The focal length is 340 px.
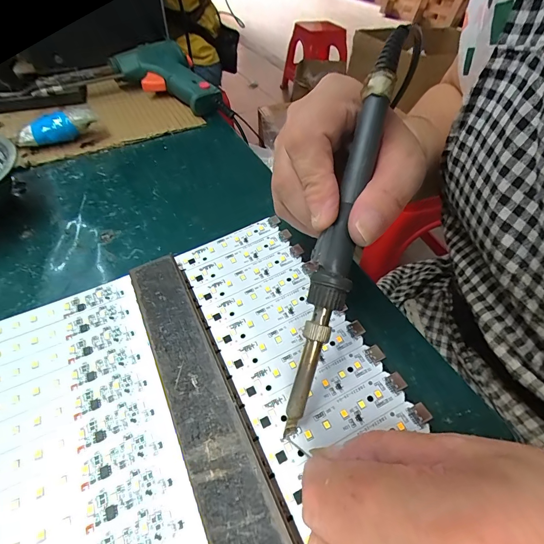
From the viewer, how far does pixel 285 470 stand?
0.153 metres

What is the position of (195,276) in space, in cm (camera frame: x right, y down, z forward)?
(-5.2, 0.3, 22.9)

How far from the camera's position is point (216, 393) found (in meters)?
0.162

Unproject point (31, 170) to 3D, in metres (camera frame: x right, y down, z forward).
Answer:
(-0.227, -0.096, 0.318)

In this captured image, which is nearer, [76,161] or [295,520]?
[295,520]

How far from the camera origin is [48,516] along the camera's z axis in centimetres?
14.7

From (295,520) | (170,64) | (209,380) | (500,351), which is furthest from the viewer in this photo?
(170,64)

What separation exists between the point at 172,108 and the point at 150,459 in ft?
1.179

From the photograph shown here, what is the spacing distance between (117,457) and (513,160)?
0.253 meters

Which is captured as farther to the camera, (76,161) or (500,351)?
(76,161)

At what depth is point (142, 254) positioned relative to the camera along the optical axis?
25.3 centimetres

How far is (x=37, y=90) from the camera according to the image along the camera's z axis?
0.357 metres

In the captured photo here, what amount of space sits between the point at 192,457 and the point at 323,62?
266.4cm

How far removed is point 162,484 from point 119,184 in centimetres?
24.8

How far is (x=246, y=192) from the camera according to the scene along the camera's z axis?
310mm

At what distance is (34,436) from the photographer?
0.168 m

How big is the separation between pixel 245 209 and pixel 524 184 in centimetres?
19.0

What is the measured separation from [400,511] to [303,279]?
0.146m

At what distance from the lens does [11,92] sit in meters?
0.359

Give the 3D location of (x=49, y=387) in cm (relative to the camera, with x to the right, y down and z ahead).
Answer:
(-12.1, 6.3, 18.4)

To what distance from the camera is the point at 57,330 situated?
207 millimetres

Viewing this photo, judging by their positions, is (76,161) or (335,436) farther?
(76,161)

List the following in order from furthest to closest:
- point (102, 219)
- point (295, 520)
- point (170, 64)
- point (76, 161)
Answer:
point (170, 64), point (76, 161), point (102, 219), point (295, 520)
